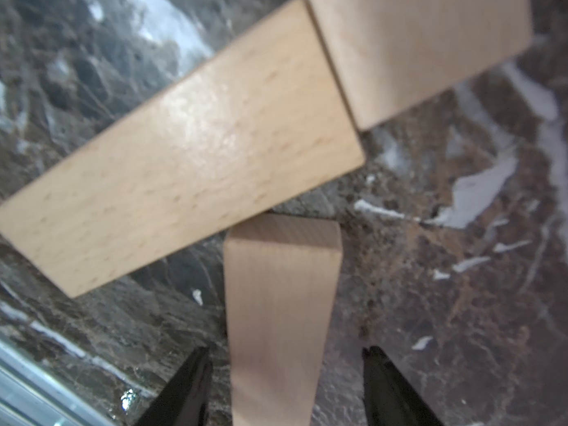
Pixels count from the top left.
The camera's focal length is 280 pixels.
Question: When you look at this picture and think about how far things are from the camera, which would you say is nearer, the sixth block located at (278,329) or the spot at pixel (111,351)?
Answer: the sixth block located at (278,329)

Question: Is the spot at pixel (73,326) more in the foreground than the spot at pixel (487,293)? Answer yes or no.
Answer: no

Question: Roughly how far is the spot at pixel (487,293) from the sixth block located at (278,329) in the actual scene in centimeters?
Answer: ~6.6 centimetres

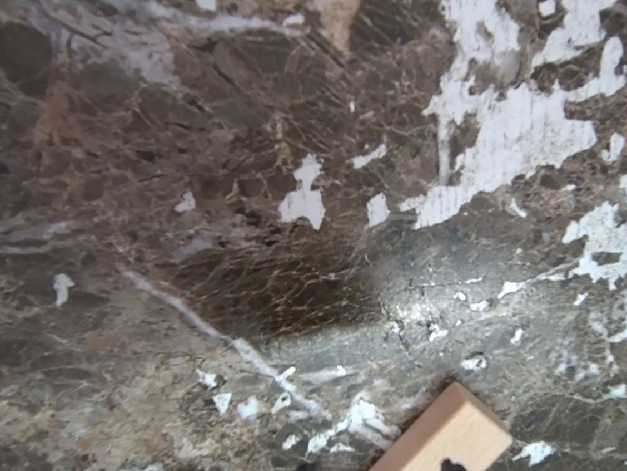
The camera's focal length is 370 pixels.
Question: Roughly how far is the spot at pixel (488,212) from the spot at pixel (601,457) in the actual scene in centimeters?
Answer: ~12.7 centimetres

